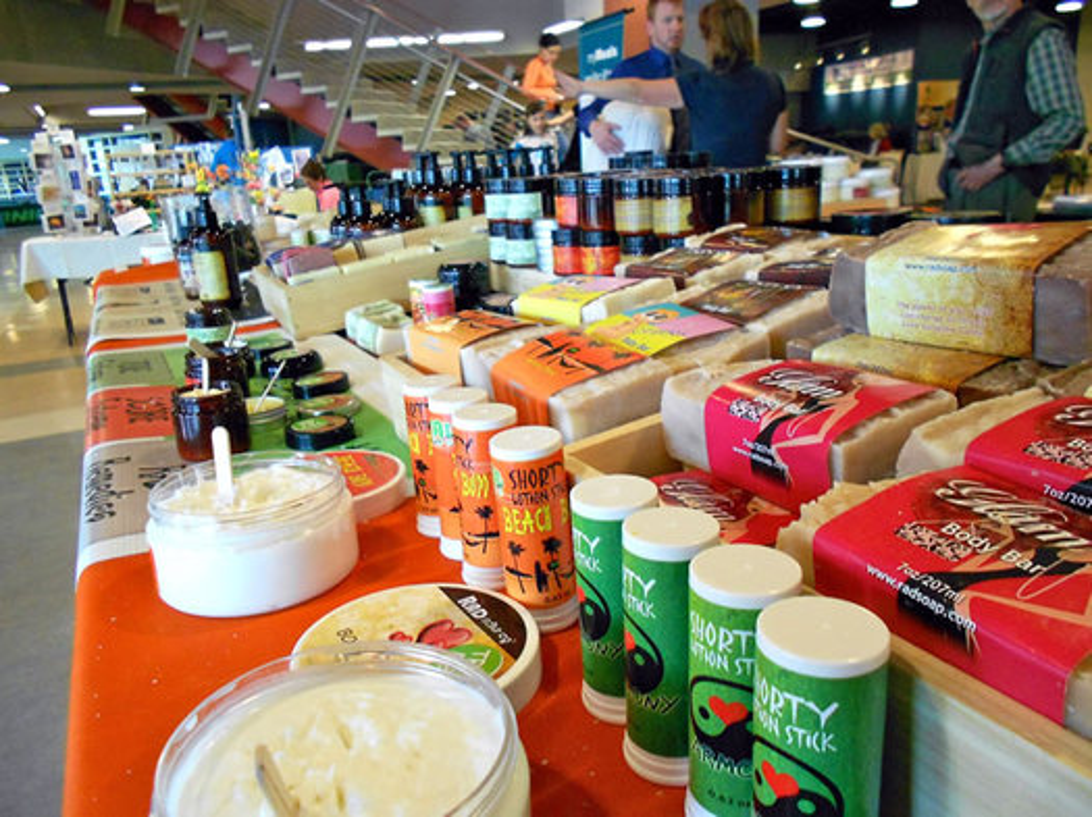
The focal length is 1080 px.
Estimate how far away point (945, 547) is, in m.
0.331
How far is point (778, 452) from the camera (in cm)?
42.6
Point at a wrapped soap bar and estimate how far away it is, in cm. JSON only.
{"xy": [793, 425], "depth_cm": 42.3}
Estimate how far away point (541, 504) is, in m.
0.411
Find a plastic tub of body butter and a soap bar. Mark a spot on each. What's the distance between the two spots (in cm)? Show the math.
Plastic tub of body butter: pixel (252, 535), depth ≈ 45.9 cm
Soap bar: pixel (845, 450), depth ≈ 40.7 cm
Difference across the image ≈ 24.0 cm
Depth difference = 45.9 − 40.7 = 5.2 cm
Total distance = √(difference across the image² + depth difference²) = √(24.0² + 5.2²) = 24.6 cm
